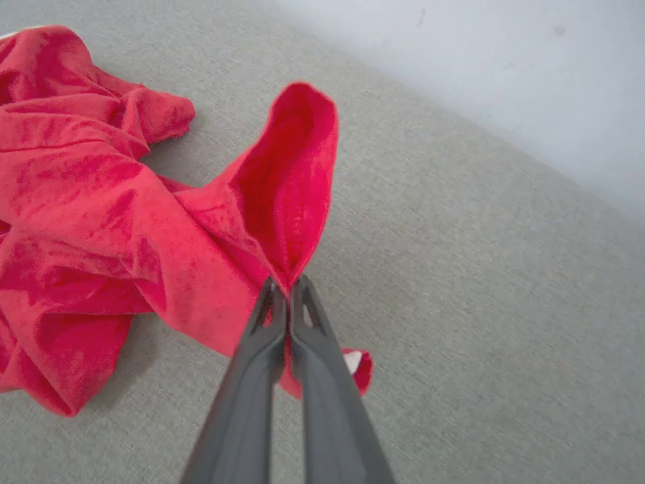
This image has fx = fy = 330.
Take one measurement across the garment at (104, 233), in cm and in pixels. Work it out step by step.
True span ≈ 21.3 cm
Edges: (62, 414), (140, 84)
Span in the image = √((140 − 62)² + (414 − 84)²) = 339 px
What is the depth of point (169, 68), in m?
0.301
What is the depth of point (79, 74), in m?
0.234
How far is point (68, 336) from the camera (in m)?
0.179
